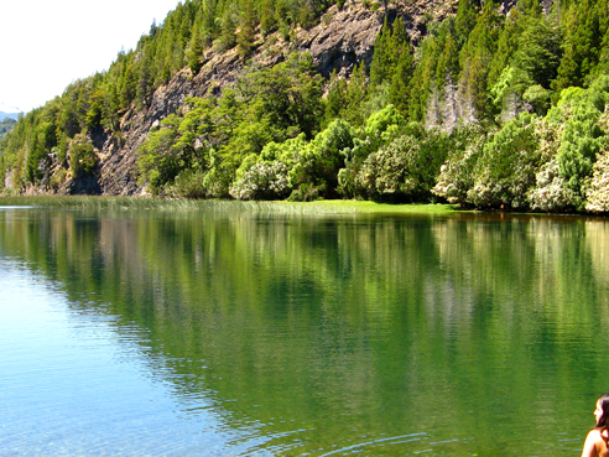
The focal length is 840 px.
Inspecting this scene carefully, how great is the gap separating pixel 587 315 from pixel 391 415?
10.4 metres

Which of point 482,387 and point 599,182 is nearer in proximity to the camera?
point 482,387

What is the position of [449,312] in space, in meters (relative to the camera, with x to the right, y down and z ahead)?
(3.69, 2.14, 21.53)

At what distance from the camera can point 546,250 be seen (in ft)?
126

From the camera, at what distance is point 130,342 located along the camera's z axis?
17914 millimetres

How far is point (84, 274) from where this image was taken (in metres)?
30.0

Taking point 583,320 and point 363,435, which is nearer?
point 363,435

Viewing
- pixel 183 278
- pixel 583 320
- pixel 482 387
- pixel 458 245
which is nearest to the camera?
pixel 482 387

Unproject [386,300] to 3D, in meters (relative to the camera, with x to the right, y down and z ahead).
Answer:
(2.29, 2.00, 23.53)

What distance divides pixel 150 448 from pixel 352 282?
650 inches

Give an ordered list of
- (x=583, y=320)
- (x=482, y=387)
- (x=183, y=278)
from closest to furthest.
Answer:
1. (x=482, y=387)
2. (x=583, y=320)
3. (x=183, y=278)

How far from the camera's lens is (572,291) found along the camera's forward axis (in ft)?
82.6

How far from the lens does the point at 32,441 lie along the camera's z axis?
11.6 metres

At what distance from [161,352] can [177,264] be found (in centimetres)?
1626

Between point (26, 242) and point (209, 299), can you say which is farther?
point (26, 242)

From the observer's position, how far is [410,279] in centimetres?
2808

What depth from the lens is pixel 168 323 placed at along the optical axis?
19999 mm

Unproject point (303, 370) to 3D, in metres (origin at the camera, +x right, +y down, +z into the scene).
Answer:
(-0.01, 2.59, 15.40)

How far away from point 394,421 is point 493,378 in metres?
3.25

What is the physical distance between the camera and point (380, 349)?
17.1 m

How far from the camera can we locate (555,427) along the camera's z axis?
12.0 metres

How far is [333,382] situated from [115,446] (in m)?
4.48

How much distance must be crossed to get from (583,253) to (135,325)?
2372cm
